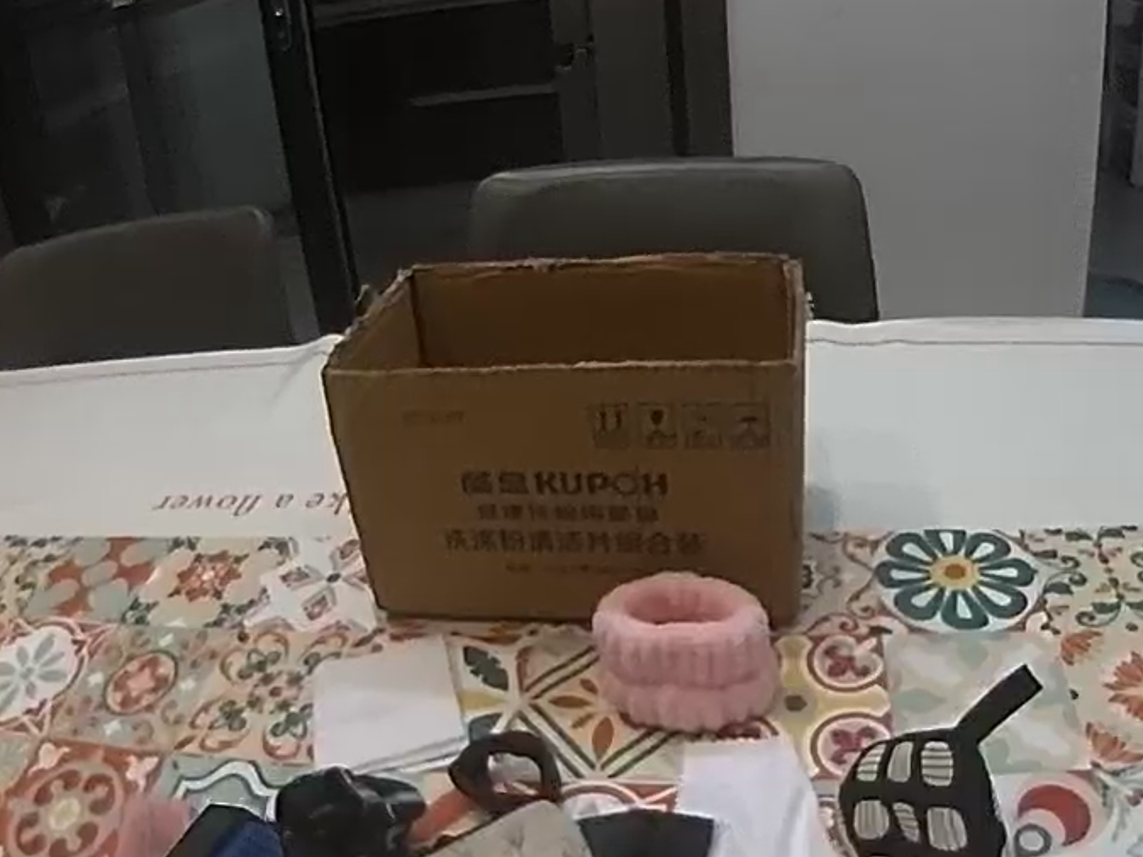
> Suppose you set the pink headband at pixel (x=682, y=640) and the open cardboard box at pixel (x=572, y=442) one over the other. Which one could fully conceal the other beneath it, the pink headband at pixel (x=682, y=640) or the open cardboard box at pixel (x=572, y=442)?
The open cardboard box.
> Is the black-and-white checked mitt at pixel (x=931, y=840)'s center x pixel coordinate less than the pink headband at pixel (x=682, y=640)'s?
No.
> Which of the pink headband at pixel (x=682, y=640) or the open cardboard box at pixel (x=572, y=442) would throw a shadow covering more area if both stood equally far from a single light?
The open cardboard box.
